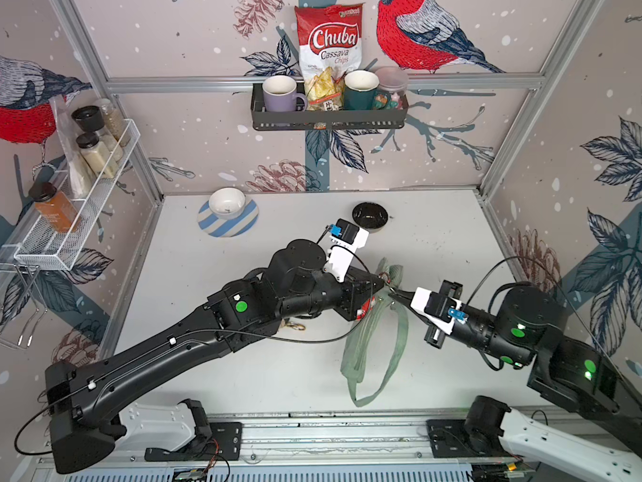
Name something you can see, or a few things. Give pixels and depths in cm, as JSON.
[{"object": "blue striped saucer", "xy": [213, 225], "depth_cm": 114.0}, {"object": "white wire spice rack", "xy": [98, 167], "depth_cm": 78.7}, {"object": "white small bowl", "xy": [228, 202], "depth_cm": 116.1}, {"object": "beige spice jar", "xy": [97, 155], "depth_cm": 77.2}, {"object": "far brown spice jar", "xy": [119, 127], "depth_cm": 88.0}]
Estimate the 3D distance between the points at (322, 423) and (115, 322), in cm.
63.5
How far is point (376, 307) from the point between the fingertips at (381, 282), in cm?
5.9
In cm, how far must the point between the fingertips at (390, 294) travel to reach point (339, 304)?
9.9
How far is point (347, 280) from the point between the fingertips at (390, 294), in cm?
10.5
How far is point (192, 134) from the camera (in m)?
1.100
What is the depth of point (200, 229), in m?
1.127
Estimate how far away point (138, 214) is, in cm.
118.6
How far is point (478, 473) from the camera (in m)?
0.713
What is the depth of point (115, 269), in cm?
102.1
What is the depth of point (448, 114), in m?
1.084
